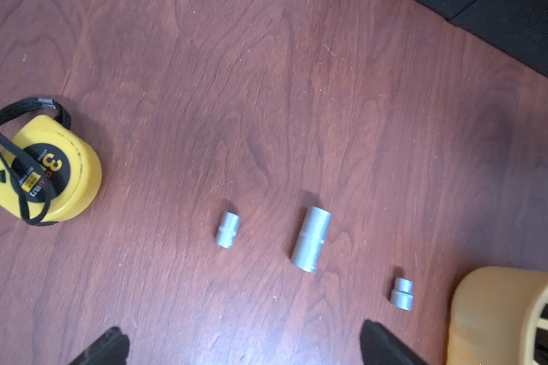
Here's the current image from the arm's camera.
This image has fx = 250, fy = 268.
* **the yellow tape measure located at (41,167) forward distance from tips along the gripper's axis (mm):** 73
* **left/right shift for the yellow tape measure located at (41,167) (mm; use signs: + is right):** -121
